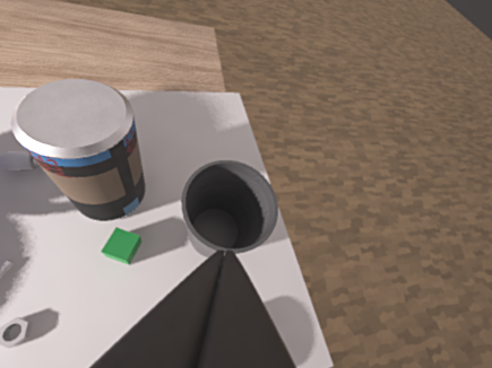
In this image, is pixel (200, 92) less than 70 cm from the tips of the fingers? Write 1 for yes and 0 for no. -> 1
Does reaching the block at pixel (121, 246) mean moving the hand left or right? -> Left.
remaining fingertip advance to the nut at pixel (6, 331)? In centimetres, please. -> ~4.5 cm.
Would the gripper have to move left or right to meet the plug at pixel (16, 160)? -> Left.
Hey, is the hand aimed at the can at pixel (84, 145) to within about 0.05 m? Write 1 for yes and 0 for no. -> 0
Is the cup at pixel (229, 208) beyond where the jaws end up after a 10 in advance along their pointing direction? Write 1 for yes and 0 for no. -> 0
